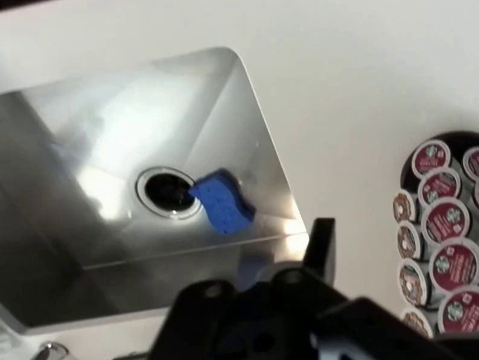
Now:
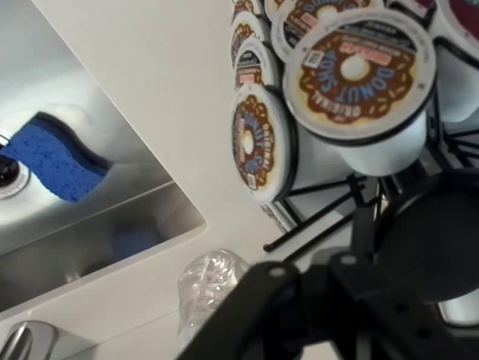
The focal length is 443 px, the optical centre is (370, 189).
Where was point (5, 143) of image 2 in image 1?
[191, 183]
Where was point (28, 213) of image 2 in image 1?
[190, 232]
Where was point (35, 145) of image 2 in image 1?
[214, 192]
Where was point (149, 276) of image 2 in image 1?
hidden
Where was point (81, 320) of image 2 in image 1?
hidden
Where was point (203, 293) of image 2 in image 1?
hidden
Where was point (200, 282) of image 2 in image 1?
hidden
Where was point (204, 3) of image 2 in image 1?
[377, 154]
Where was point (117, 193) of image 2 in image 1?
[254, 233]
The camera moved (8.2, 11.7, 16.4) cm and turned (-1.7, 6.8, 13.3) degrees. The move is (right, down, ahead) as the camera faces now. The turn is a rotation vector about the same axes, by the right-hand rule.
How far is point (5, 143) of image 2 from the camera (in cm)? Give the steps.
In image 1: (191, 183)
Lens distortion: small
Corrected for the turn = (191, 183) rotated by (1.7, -6.8, -13.3) degrees = (129, 219)
Disparity in x = 129 - 5 = 124 px
Pixels from centre = 129 - 370 = -241 px
Depth = (focal length * move right - pixels from centre * move ahead) / disparity = (443 * 8.2 - (-241) * 16.4) / 124 = (3632.6 - (-3952.4)) / 124 = 7585 / 124 = 61.2 cm
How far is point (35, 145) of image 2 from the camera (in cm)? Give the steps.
In image 1: (214, 192)
Lens distortion: small
Corrected for the turn = (214, 192) rotated by (1.7, -6.8, -13.3) degrees = (156, 223)
Disparity in x = 156 - 35 = 121 px
Pixels from centre = 156 - 370 = -214 px
Depth = (focal length * move right - pixels from centre * move ahead) / disparity = (443 * 8.2 - (-214) * 16.4) / 121 = (3632.6 - (-3509.6)) / 121 = 7142.2 / 121 = 59.0 cm
